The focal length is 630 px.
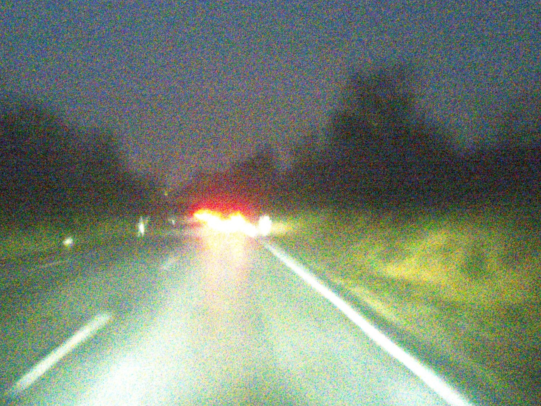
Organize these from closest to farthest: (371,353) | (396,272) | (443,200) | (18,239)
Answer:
(371,353), (396,272), (443,200), (18,239)

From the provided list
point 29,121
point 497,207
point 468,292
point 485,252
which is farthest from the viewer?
point 29,121

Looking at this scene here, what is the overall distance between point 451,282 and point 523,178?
183 inches

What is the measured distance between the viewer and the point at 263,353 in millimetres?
6845

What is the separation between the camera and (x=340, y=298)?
11.3m

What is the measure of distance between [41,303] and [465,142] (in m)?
18.2

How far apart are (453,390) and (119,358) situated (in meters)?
3.38

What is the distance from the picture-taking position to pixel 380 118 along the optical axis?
113 ft

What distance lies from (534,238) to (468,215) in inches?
208

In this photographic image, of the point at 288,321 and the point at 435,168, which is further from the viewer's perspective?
the point at 435,168

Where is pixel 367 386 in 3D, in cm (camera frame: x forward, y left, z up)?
(569, -87, -157)

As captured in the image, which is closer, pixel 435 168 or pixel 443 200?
pixel 443 200

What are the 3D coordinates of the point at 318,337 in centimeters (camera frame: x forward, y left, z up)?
(774, -59, -157)

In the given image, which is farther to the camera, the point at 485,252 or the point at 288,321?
the point at 485,252

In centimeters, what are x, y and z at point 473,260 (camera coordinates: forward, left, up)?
(1551, -492, -133)

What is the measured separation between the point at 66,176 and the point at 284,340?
112 ft

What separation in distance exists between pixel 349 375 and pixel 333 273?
950 cm

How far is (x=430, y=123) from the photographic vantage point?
30.5 m

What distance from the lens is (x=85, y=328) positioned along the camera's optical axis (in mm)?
8078

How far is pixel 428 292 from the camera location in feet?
44.8

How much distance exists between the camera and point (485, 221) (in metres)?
17.6

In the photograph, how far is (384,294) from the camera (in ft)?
37.9

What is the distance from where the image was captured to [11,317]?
909cm
